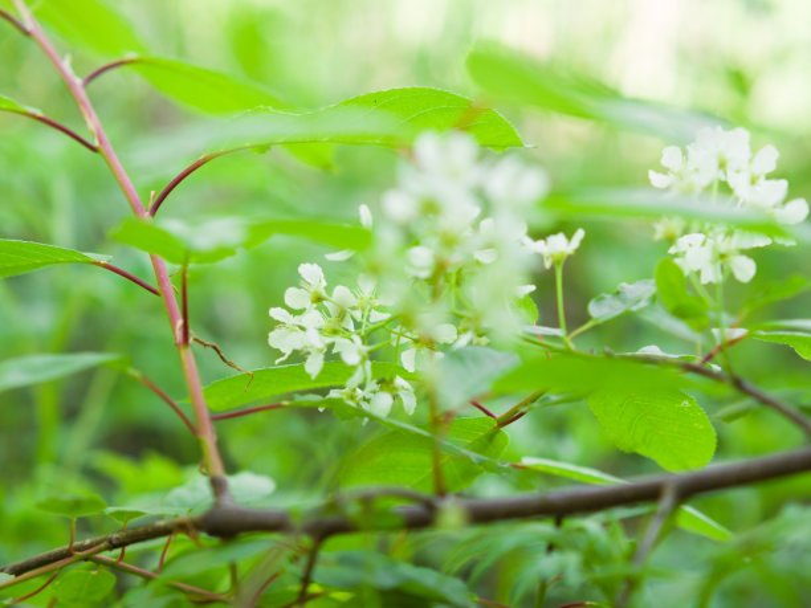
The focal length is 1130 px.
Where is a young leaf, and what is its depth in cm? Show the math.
Position in the image: (577, 94)
Opposite edges: (468, 62), (717, 123)
Span in pixels = sqrt((717 - 468)**2 + (123 - 62)**2) = 256 px
Physical span ~ 5.6 cm
Distance = focal length * physical span / span in pixels = 1130 * 5.6 / 256 = 24.7 cm
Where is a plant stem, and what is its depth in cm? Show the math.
Position in the image: (561, 302)
Opposite edges: (557, 262), (569, 347)
Span in pixels = sqrt((569 - 557)**2 + (347 - 262)**2) = 86 px
Physical span ~ 2.2 cm
Distance = focal length * physical span / span in pixels = 1130 * 2.2 / 86 = 28.9 cm
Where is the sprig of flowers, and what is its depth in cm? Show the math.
Position in the image: (744, 192)
Opposite edges: (714, 282), (730, 130)
Span in pixels = sqrt((730 - 714)**2 + (282 - 130)**2) = 153 px
Physical span ~ 4.0 cm
Distance = focal length * physical span / span in pixels = 1130 * 4.0 / 153 = 29.5 cm
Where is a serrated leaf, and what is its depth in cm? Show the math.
Position in the image: (227, 236)
Opposite edges: (110, 236), (367, 233)
Span in pixels = sqrt((367 - 110)**2 + (236 - 233)**2) = 257 px
Physical span ~ 5.8 cm
Distance = focal length * physical span / span in pixels = 1130 * 5.8 / 257 = 25.5 cm
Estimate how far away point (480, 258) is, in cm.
27.9
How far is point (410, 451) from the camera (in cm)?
32.4
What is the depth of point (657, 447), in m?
0.330
